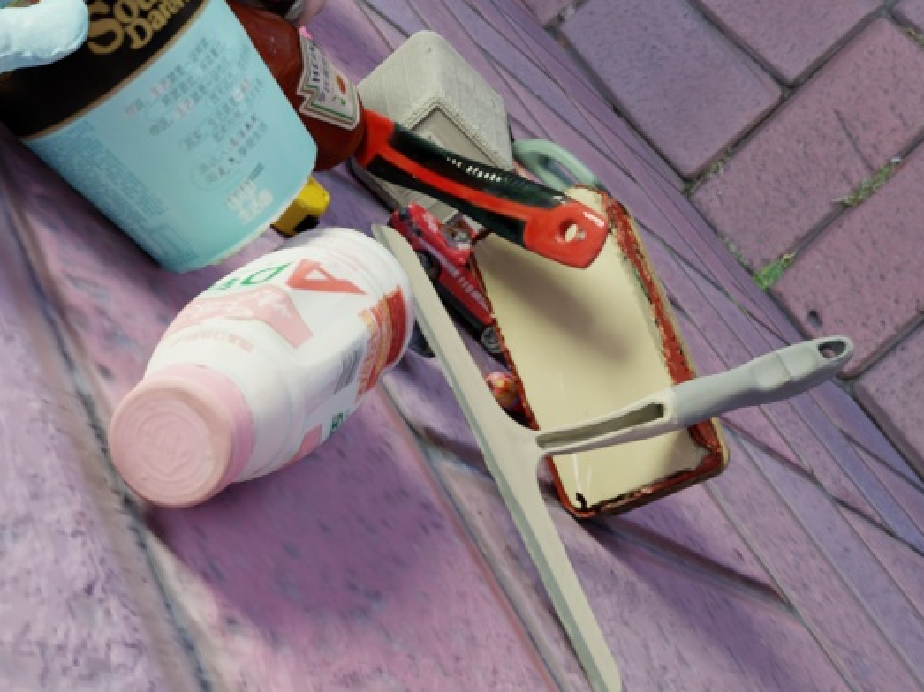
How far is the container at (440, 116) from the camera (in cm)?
107.4
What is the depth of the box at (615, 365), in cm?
88.3
